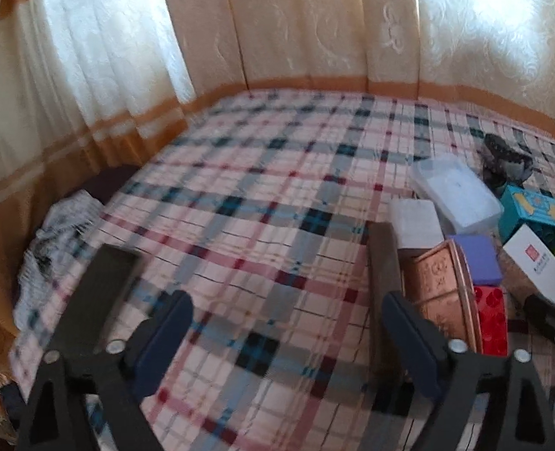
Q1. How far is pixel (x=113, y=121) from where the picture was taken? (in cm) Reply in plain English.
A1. From the viewpoint of this photo, pixel (x=113, y=121) is 59.4 cm away.

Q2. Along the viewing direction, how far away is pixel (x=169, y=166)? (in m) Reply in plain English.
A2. Seen from the camera, pixel (x=169, y=166) lies at a depth of 0.311 m.

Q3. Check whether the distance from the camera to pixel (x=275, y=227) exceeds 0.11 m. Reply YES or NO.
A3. YES

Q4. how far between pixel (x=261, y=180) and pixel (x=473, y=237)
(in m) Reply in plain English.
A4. distance from pixel (x=261, y=180) to pixel (x=473, y=237) is roughly 0.193 m

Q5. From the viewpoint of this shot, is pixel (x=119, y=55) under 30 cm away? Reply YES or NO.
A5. NO

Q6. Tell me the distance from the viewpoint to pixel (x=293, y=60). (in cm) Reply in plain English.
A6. Along the camera's viewing axis, pixel (x=293, y=60) is 37.6 cm out.

